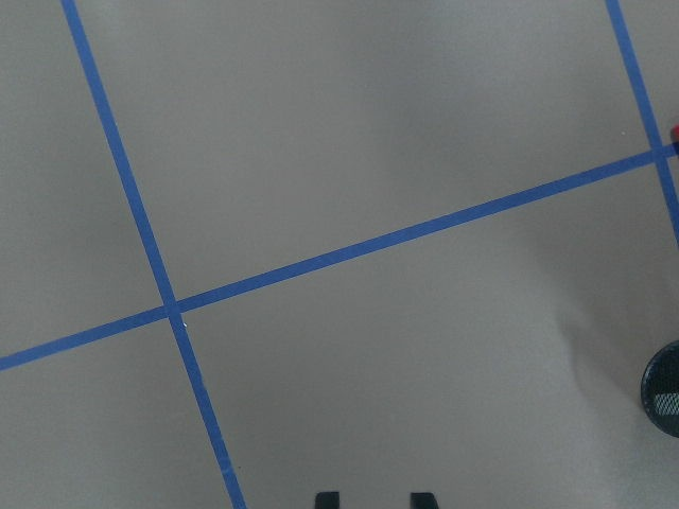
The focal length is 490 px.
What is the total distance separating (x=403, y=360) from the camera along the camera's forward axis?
0.39 metres

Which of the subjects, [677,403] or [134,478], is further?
[134,478]

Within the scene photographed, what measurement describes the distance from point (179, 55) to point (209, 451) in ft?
1.02

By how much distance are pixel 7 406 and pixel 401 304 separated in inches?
12.81

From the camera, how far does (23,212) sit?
383 millimetres

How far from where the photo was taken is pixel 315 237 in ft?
1.27

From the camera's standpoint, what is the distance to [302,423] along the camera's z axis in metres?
0.40

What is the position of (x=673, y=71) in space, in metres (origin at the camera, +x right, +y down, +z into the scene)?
(0.260, -0.145, 0.382)

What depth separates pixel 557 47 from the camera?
1.247 ft

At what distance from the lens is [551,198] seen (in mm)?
387

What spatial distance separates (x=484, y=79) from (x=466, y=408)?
261 mm

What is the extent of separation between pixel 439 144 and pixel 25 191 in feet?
1.06

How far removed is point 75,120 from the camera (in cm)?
38.0

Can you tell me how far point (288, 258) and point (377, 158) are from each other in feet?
0.34

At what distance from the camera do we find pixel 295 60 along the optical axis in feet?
1.24

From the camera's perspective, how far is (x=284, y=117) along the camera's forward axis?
15.02 inches

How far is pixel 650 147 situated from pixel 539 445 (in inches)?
9.94

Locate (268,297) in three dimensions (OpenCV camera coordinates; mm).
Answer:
(-56, 32, 390)

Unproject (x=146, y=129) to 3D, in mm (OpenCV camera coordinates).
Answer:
(-149, -98, 381)
